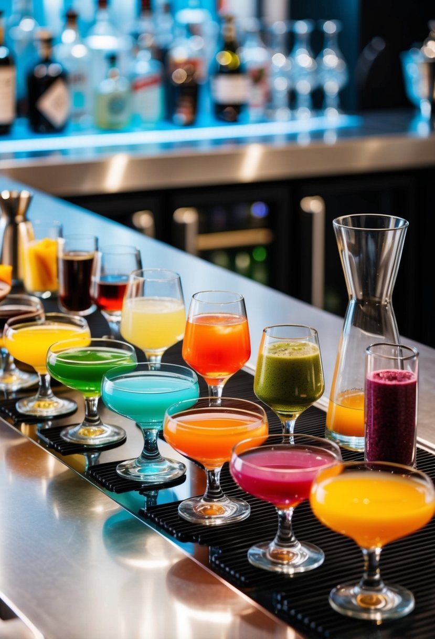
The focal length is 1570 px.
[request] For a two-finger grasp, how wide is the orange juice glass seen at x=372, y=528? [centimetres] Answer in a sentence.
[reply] A gripper closing on the orange juice glass seen at x=372, y=528 needs an opening of about 9.1 centimetres.
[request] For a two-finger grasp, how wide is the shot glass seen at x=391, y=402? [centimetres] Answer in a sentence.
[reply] A gripper closing on the shot glass seen at x=391, y=402 needs an opening of about 4.9 centimetres.
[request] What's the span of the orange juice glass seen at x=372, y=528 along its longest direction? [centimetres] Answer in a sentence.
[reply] The real-world length of the orange juice glass seen at x=372, y=528 comes to approximately 13.4 centimetres.
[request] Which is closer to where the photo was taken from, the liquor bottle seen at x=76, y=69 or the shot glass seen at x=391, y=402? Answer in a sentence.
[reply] Of the liquor bottle seen at x=76, y=69 and the shot glass seen at x=391, y=402, the shallower in depth is the shot glass.
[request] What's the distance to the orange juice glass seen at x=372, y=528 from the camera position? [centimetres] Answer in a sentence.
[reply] The distance from the camera to the orange juice glass seen at x=372, y=528 is 131.4 centimetres.
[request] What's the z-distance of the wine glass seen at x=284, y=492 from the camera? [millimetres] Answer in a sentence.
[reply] In this image, the depth of the wine glass seen at x=284, y=492 is roughly 1380 millimetres.
